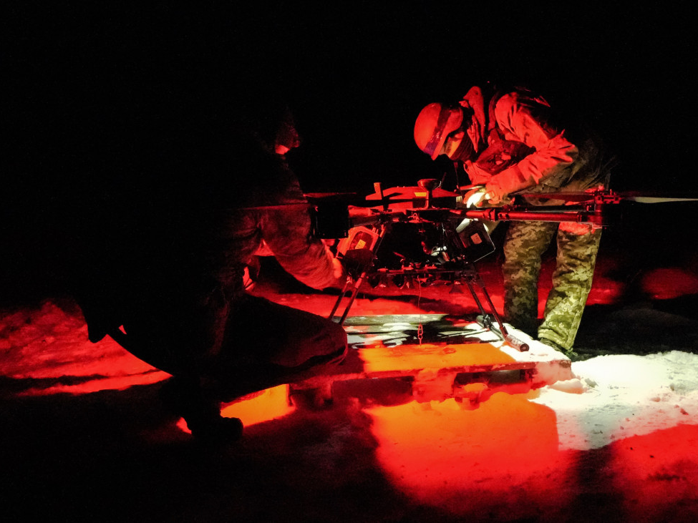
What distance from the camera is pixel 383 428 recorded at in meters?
3.12

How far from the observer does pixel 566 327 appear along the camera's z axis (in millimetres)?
4338

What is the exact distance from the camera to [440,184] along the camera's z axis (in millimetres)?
3601

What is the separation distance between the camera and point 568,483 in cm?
240

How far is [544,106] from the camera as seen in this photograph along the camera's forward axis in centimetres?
416

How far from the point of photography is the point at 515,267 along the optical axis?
4.91 meters

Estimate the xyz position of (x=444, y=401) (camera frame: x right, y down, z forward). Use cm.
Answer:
(79, 117, 352)

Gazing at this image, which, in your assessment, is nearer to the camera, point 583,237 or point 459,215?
point 459,215

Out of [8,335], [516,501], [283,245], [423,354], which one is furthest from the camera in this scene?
[8,335]

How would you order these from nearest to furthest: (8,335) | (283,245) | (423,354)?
1. (283,245)
2. (423,354)
3. (8,335)

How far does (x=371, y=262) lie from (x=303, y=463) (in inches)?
68.2

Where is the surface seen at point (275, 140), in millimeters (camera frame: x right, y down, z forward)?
(-516, -845, 2921)

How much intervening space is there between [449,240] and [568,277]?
1444 mm

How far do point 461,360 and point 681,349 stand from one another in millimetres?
2968

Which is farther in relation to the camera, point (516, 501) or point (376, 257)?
point (376, 257)

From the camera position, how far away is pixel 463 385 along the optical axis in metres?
3.60

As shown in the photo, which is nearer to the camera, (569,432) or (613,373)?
(569,432)

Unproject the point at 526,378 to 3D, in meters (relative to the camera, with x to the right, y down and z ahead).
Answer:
(1.53, 1.01, 3.67)

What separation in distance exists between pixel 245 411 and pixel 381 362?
1194 mm

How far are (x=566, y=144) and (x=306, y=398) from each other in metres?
3.27

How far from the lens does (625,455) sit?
260cm

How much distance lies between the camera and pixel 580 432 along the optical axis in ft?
9.63

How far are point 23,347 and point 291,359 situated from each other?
172 inches
